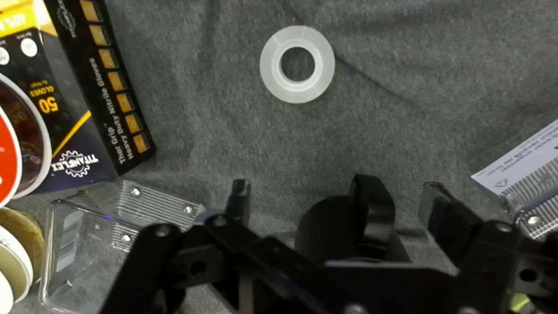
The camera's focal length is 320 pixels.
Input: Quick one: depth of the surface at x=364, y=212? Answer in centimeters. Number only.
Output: 19.8
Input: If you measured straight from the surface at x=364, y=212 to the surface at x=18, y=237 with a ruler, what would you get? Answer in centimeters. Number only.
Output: 32.7
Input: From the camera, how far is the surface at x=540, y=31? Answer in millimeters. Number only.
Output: 230
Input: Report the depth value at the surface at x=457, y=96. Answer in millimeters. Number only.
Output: 249
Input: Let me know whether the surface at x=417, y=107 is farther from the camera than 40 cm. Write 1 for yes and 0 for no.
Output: 0
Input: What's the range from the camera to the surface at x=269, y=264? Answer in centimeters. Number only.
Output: 8.6
